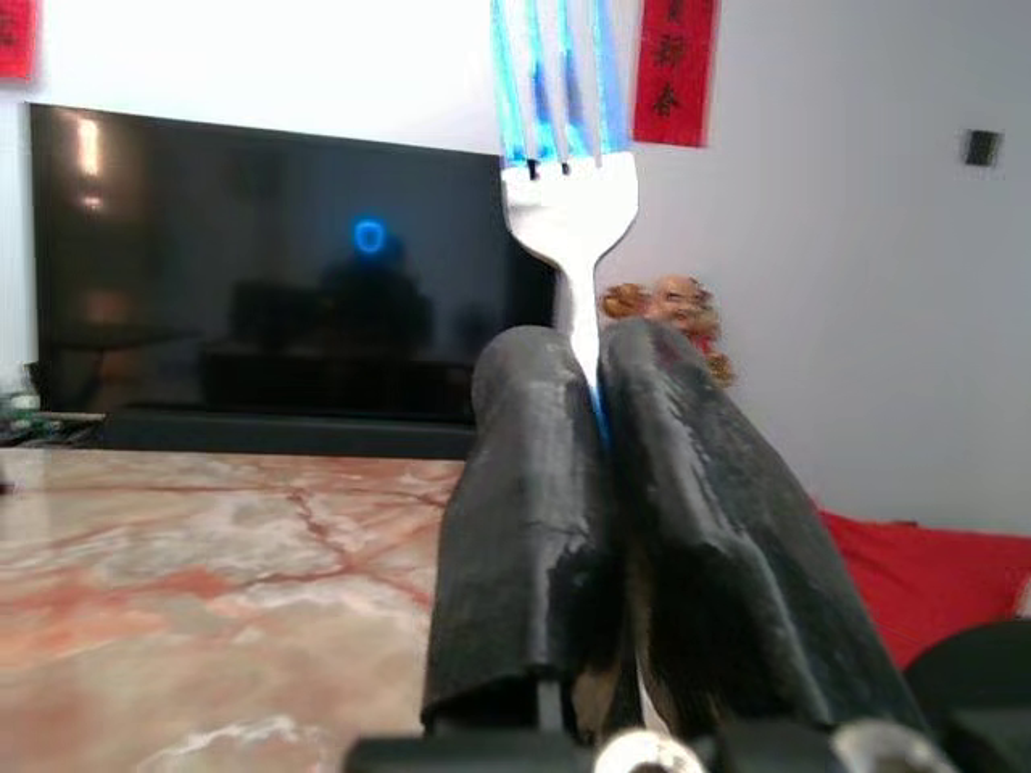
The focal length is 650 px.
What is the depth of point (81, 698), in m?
0.365
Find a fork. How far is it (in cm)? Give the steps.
Position in the image: (567, 173)
Opposite edges: (507, 217), (637, 209)
Span in the image = √((637 − 507)² + (217 − 209)²) = 130 px
True span ≈ 2.2 cm
Distance = focal length × true span ÷ span in the image = 650 × 2.2 ÷ 130 = 11.0 cm
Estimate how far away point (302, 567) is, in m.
0.538
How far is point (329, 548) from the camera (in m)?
0.579
